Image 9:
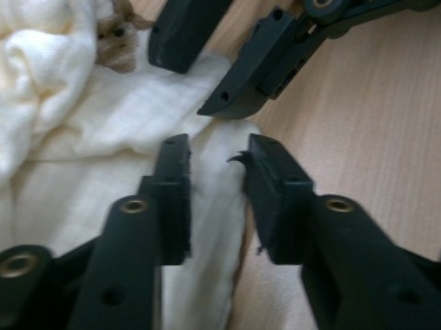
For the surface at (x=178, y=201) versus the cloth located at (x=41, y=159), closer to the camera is the surface at (x=178, y=201).
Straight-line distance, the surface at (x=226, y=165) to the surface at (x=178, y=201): 1.6 in.
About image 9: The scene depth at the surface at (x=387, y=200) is 4.7 in.
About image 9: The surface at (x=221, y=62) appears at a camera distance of 5.2 in.
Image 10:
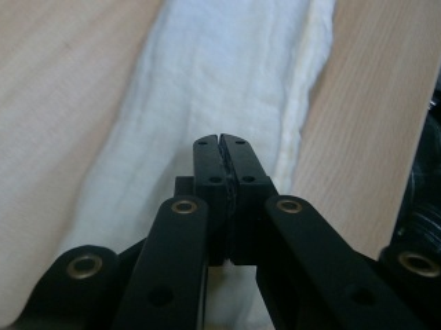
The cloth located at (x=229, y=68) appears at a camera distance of 5.1 in.
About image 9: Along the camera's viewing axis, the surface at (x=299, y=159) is 4.8 in out.
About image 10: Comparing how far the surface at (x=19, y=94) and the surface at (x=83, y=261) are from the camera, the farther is the surface at (x=19, y=94).
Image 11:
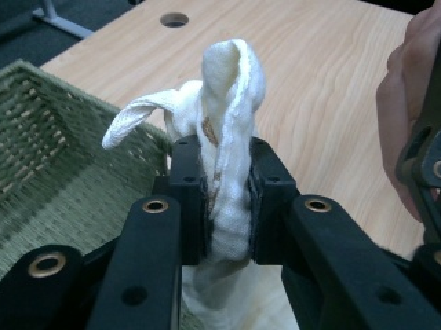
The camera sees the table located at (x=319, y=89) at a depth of 16.6 in.
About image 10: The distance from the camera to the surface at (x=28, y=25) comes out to 4.6 in.
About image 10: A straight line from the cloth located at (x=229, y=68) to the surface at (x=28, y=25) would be 3.4 in long.
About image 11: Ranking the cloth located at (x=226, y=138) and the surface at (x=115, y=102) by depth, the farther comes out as the surface at (x=115, y=102).
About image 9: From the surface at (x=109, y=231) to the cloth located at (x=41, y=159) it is 2.6 in.
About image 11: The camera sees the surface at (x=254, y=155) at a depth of 3.9 in.
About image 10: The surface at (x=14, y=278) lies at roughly 3.6 in from the camera.
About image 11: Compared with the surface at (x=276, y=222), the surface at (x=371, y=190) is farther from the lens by 9.5 in.
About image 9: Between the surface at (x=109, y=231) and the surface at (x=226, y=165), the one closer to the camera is the surface at (x=109, y=231).
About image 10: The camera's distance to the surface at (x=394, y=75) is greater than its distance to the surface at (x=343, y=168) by 1.1 in.
